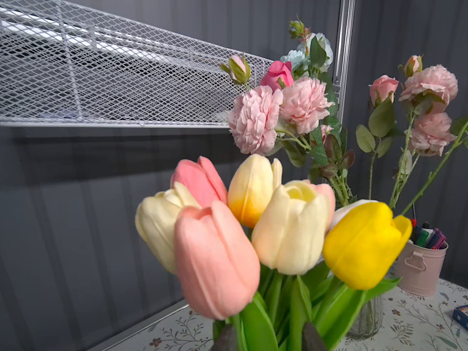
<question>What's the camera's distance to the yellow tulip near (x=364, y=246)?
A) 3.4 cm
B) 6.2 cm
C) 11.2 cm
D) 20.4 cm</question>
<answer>C</answer>
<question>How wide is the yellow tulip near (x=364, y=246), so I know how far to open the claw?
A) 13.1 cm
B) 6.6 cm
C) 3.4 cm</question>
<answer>C</answer>
